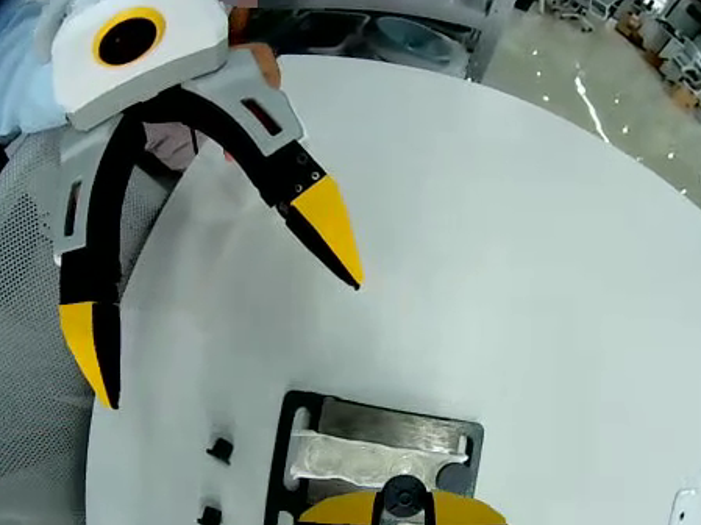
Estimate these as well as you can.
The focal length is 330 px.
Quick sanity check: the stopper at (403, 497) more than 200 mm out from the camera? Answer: no
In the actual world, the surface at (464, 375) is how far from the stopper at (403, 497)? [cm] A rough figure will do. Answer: 12 cm
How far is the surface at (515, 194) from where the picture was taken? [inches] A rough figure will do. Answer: 11 in
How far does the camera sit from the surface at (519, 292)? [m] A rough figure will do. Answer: 0.23 m
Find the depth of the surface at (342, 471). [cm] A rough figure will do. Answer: 14 cm
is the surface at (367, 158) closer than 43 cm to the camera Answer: yes
